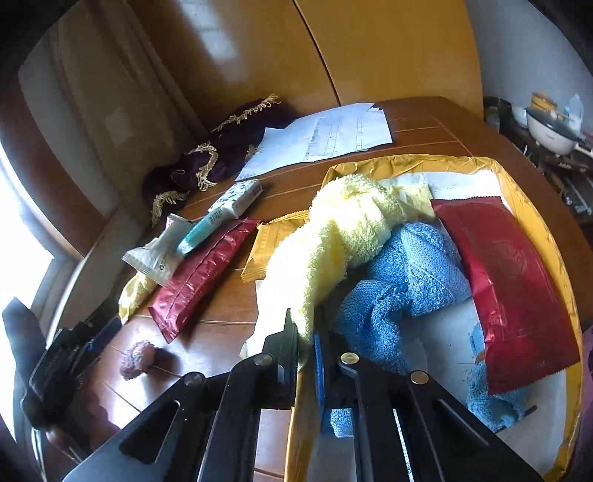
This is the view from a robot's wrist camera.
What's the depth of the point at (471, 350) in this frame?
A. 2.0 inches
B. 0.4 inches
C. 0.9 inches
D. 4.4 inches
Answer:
D
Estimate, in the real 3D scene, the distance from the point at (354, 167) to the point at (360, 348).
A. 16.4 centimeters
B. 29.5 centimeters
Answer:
A
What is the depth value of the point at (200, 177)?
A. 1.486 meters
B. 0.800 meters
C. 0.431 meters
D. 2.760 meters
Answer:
C
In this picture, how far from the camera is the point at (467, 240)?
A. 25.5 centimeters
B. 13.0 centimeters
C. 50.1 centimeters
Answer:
B
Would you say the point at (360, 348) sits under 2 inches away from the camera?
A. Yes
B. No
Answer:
B
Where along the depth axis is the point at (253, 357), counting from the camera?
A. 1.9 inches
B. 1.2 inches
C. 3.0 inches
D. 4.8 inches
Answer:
C
